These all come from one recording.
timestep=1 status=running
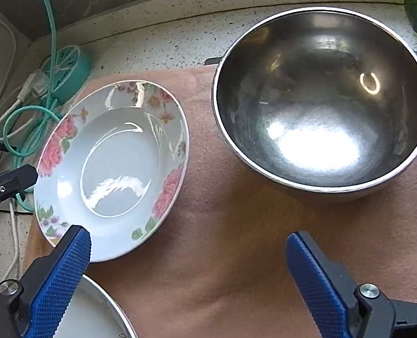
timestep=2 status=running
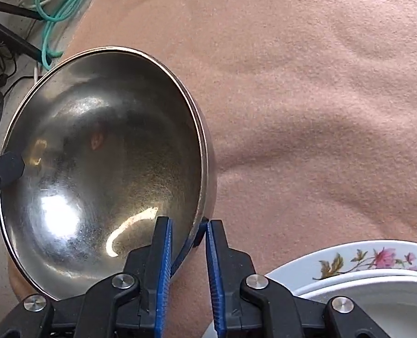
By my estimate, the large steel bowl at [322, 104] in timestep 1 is 194 mm from the camera.
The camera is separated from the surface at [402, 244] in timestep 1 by 165 mm.
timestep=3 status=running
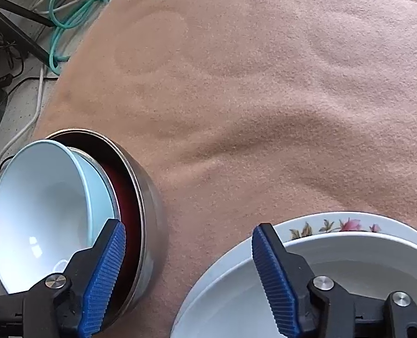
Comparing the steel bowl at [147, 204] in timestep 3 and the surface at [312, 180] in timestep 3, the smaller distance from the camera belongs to the steel bowl at [147, 204] in timestep 3.
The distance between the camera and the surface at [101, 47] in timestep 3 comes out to 295 mm.
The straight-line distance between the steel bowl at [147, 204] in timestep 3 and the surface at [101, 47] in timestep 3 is 233 mm.
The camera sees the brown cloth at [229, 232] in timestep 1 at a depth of 214 mm.
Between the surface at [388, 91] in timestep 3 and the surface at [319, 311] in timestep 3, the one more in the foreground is the surface at [319, 311] in timestep 3.
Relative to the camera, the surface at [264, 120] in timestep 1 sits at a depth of 195 mm.
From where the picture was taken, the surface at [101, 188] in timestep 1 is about 270 mm away.
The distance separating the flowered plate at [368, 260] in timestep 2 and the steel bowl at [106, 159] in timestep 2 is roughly 161 mm.
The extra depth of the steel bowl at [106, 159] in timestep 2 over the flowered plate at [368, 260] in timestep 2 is 35 mm.
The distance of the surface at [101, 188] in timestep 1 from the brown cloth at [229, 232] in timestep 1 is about 138 mm.
